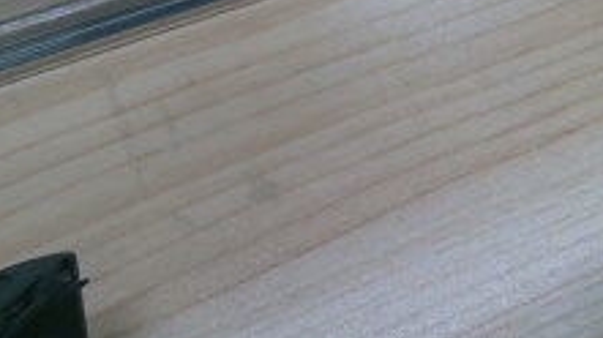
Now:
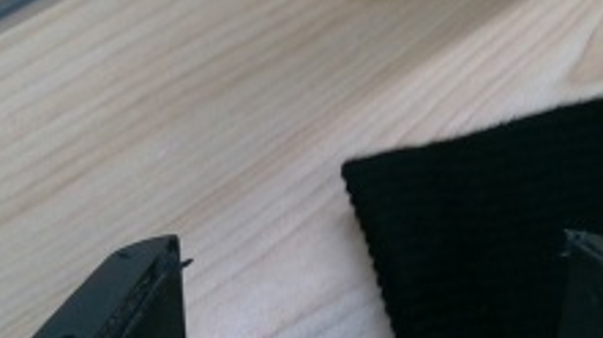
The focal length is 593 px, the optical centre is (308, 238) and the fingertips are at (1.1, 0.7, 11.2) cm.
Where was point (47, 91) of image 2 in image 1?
[508, 20]
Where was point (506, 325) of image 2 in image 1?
out of view
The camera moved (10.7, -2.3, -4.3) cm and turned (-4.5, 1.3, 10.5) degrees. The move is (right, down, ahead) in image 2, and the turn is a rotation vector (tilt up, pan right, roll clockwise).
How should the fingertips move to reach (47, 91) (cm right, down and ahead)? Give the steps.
Same point in image 1: (508, 20)
Lens distortion: small
Corrected for the turn = (508, 20) rotated by (4.5, -1.3, -10.5) degrees = (451, -66)
Shift in x = 451 - 47 = 404 px
Pixels from centre = 451 - 308 = 143 px
Depth = (focal length · move right - pixels from centre · move ahead) / shift = (593 · 10.7 - 143 · (-4.3)) / 404 = (6345.1 - (-614.9)) / 404 = 6960 / 404 = 17.2 cm
Right of the camera = (x - centre x) · depth / focal length = (47 - 308) · 17.2 / 593 = -7.6 cm
Down from the camera = (y - centre y) · depth / focal length = (91 - 238) · 17.2 / 593 = -4.3 cm
From the fingertips = (right, down, depth) - fingertips = (-7.6, -4.3, 17.2) - (1.1, 0.7, 11.2) = (-8.7, -5.0, 6.0) cm
Would closing now pinch that exact spot? no
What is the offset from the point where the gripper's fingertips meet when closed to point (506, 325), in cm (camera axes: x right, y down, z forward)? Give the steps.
Same point in image 1: out of view, so can't triangulate
Depth ≈ 13.6 cm
Right of the camera = (x - centre x) · depth / focal length = (506 - 308) · 13.6 / 593 = 4.5 cm
Down from the camera = (y - centre y) · depth / focal length = (325 - 238) · 13.6 / 593 = 2.0 cm
From the fingertips = (right, down, depth) - fingertips = (4.5, 2.0, 13.6) - (1.1, 0.7, 11.2) = (3.4, 1.3, 2.4) cm
Would closing now pinch that exact spot? no
